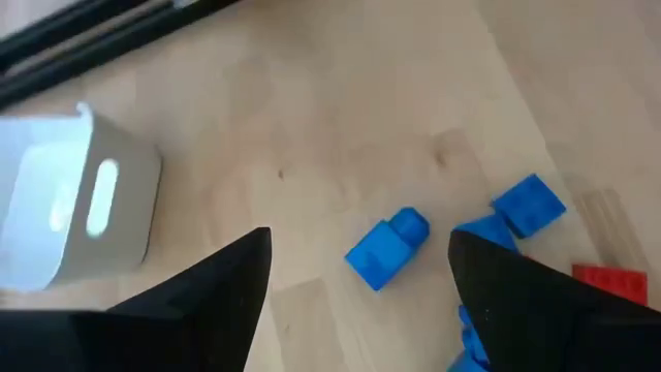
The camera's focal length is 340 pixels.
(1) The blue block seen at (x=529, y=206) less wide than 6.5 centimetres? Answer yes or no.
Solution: Yes.
